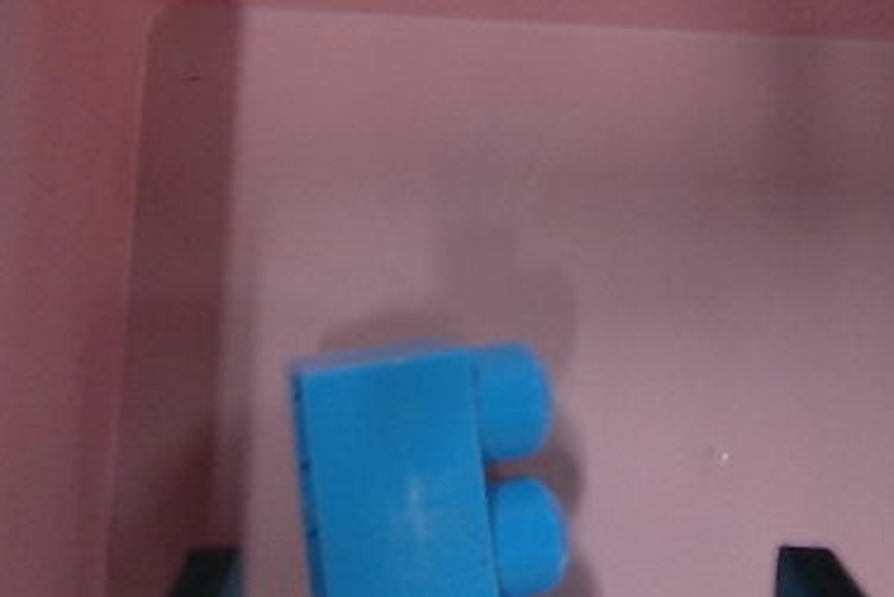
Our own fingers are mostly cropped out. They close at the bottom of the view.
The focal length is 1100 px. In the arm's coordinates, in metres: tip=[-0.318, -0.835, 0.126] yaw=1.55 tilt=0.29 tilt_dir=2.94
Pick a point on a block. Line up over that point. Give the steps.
Block: at (419, 548)
Where the gripper would land: (472, 508)
Gap right in the picture ~ -0.013 m
Gap up in the picture ~ -0.008 m
Picture right, in the arm's axes = (cos(yaw), sin(yaw)) = (cos(1.55), sin(1.55)) = (0.021, 1.000)
Picture up, in the arm's axes = (-sin(yaw), cos(yaw)) = (-1.000, 0.021)
Move = gap right * picture right + gap up * picture up = -0.013 * (0.021, 1.000) + (-0.008) * (-1.000, 0.021) = (0.008, -0.013) m
New position = tip + move = (-0.318, -0.835) + (0.008, -0.013) = (-0.310, -0.848) m
Length of the move = sqrt(0.008**2 + (-0.013)**2) = 0.015 m
Lined up before the move (within 0.02 m)? 0.015 < 0.02, so yes
